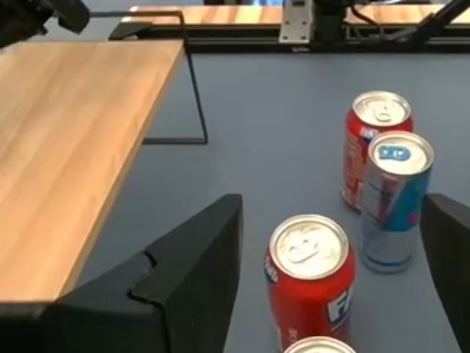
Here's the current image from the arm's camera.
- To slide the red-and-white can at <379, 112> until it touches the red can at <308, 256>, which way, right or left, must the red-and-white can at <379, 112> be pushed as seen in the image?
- Left.
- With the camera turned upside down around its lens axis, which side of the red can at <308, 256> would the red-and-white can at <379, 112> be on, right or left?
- Left.
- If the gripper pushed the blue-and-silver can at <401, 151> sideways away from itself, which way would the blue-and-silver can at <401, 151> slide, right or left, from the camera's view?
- Right.
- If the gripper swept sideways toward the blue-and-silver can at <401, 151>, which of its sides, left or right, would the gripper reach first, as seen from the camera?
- Left.
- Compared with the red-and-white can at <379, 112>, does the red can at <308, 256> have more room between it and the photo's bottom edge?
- No.
